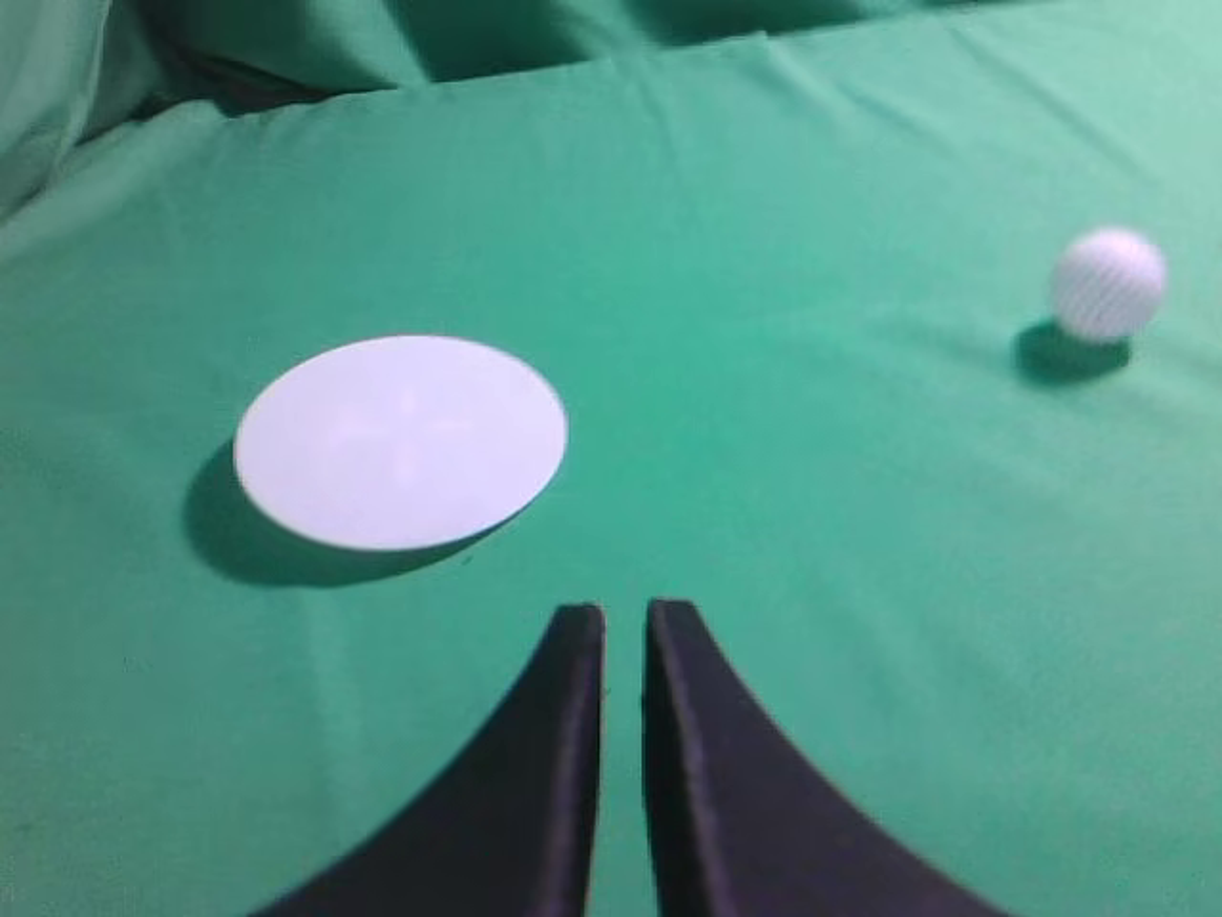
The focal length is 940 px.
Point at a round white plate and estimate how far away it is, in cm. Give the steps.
Pixel: (392, 444)
Edge pixels: (235, 443), (566, 443)
Span in the image = 566 - 235 = 331 px
Physical span ≈ 11.8 cm
Distance from the camera = focal length * physical span / span in the image = 940 * 11.8 / 331 = 33.5 cm
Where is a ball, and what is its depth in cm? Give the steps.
Pixel: (1110, 277)
Edge pixels: (1109, 228), (1109, 342)
Span in the image = 342 - 228 = 114 px
Physical span ≈ 4.3 cm
Distance from the camera = focal length * physical span / span in the image = 940 * 4.3 / 114 = 35.5 cm
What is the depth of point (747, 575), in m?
0.29
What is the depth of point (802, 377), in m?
0.37
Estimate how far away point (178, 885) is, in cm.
22.9
